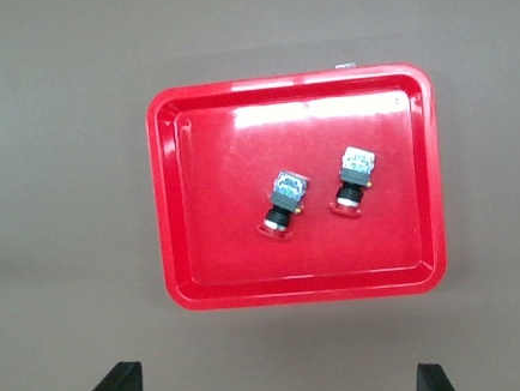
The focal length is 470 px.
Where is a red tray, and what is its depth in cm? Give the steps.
Location: (223, 138)
Edges: (156, 201), (439, 175)
Apparent size = sqrt((439 - 156)**2 + (201 - 175)**2) = 284 px
Actual size ~ 33.1 cm
Distance from the camera = focal length * actual size / apparent size = 470 * 33.1 / 284 = 54.8 cm
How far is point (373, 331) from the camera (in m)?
0.584
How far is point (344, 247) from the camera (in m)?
0.574
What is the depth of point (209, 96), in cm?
54.1
